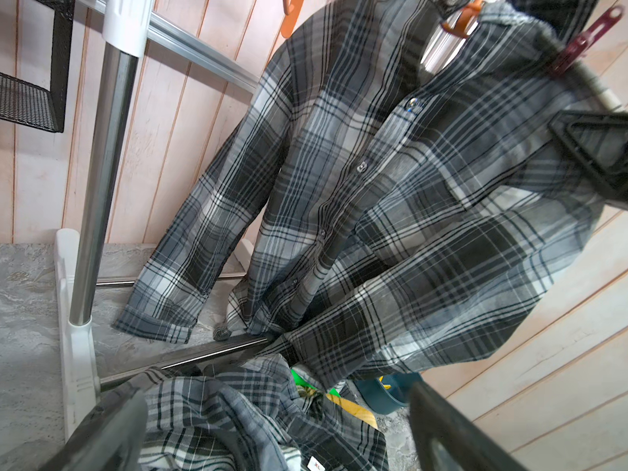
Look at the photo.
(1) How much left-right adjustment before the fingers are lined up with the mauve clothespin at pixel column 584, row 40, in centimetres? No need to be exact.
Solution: 25 centimetres to the right
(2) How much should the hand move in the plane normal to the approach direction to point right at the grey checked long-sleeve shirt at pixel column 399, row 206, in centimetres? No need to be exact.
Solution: 15 centimetres to the right, 2 centimetres down
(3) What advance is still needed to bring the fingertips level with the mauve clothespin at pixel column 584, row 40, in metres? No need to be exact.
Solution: 0.20 metres
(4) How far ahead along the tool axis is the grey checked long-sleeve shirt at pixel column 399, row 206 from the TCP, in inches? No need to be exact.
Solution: 10 inches
